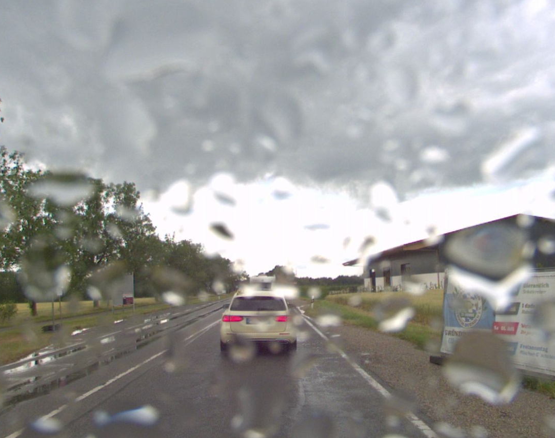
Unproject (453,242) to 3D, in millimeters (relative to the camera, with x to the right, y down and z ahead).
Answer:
(24496, 3478, 70473)

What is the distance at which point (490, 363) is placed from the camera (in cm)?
922

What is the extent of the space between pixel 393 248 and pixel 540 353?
68.8 metres

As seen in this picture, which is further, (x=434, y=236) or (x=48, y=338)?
(x=434, y=236)

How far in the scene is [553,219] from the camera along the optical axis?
70276 millimetres

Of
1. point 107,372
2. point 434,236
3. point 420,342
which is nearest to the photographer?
point 107,372

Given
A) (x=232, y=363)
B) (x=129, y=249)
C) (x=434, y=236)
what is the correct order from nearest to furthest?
1. (x=232, y=363)
2. (x=129, y=249)
3. (x=434, y=236)

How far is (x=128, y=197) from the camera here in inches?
1954

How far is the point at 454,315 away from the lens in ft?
33.8

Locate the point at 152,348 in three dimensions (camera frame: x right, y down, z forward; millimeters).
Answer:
(-3279, 3364, 12574)

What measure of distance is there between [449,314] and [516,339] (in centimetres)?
186

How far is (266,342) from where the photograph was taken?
1073 centimetres

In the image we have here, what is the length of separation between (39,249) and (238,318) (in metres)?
28.1

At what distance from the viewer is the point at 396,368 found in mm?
9386

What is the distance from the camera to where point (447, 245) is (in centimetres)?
7035

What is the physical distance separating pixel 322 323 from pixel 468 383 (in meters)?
13.1

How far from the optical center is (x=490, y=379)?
860 cm

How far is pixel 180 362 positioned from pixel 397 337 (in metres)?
8.10

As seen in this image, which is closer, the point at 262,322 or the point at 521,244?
the point at 262,322

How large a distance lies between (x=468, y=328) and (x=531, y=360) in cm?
166

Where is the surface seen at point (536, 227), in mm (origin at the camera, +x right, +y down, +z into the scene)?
(35850, 1483, 70807)

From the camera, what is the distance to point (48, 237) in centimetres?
3376

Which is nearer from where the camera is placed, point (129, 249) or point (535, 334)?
point (535, 334)
